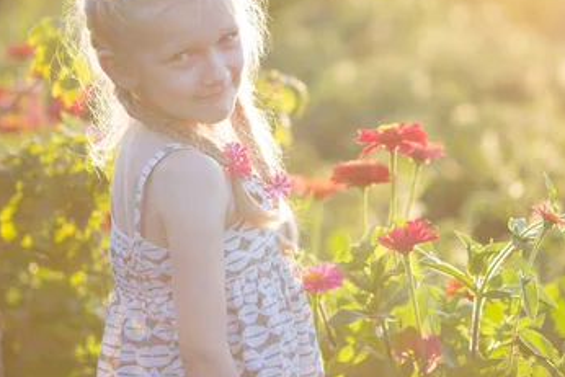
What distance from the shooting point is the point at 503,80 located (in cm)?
936

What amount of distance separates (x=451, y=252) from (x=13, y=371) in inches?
82.9

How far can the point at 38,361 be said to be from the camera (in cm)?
332

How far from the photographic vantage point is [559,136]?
6.64 m

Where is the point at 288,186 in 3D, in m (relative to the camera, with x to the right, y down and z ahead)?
(0.01, 0.00, 1.98)

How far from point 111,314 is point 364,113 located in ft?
20.9

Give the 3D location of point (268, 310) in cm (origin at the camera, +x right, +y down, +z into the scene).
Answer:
(-3, 23, 192)

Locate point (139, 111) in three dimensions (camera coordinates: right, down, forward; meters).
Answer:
(-0.27, -0.14, 1.90)

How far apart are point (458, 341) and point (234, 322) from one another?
0.51 metres

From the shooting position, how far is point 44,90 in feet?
13.3

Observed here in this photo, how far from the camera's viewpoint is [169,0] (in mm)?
1783

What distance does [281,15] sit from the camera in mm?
13259

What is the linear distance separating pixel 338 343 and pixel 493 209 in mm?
2119

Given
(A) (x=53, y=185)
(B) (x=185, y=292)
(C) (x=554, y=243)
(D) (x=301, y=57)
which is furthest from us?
(D) (x=301, y=57)

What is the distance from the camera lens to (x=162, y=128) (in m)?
1.86

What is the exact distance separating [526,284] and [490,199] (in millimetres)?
3121

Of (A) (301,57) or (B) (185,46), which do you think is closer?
(B) (185,46)

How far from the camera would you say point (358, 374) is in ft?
7.07

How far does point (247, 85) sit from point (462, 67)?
7.83 metres

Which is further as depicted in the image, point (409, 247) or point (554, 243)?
point (554, 243)

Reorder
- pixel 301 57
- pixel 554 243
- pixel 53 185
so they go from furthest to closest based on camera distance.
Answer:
pixel 301 57, pixel 554 243, pixel 53 185

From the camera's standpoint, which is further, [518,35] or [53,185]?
[518,35]

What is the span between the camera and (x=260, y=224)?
1.90 metres
